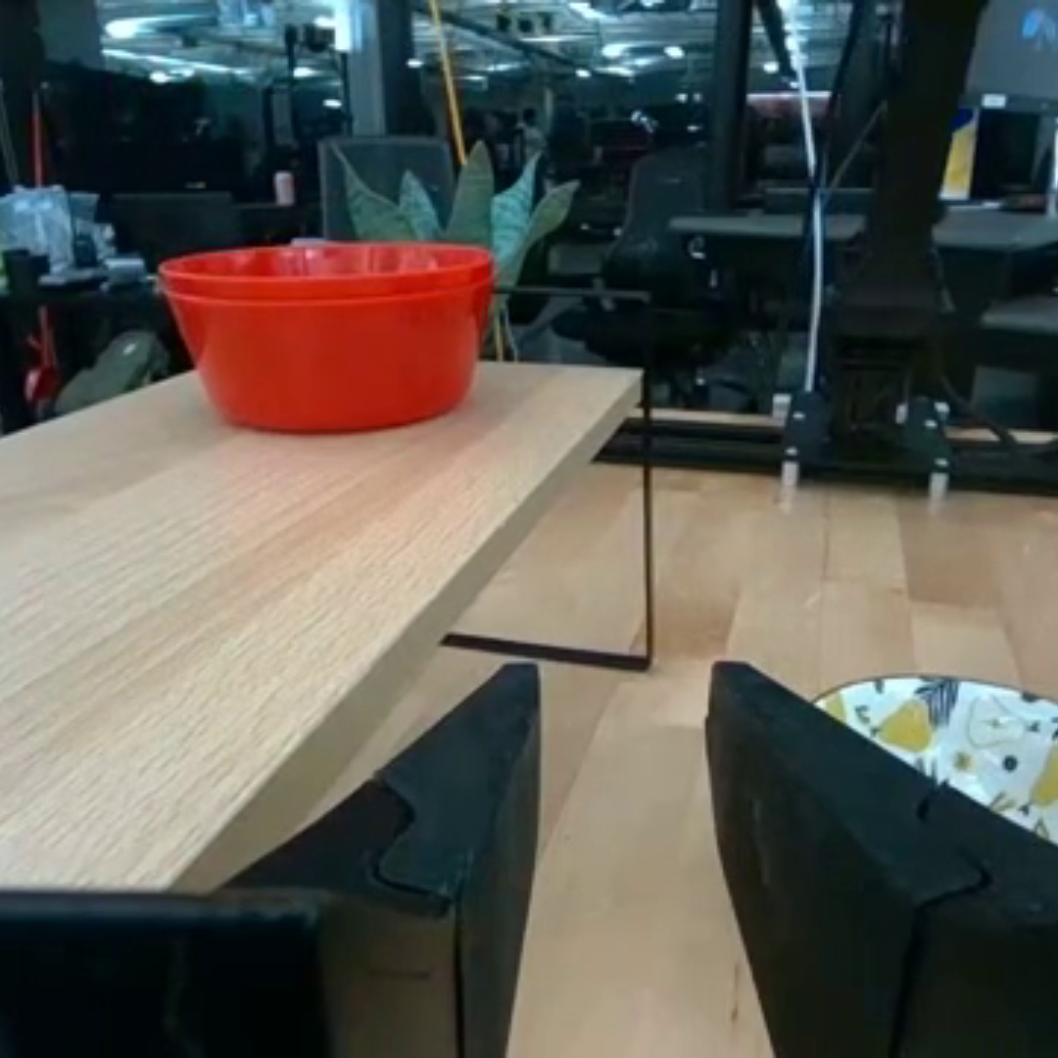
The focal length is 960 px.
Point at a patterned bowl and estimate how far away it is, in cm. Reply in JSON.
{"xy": [1027, 753], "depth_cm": 34.4}
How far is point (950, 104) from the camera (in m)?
0.564
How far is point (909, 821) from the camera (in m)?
0.068
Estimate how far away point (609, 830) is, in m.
0.369
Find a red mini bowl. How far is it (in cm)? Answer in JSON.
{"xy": [321, 365], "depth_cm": 32.2}
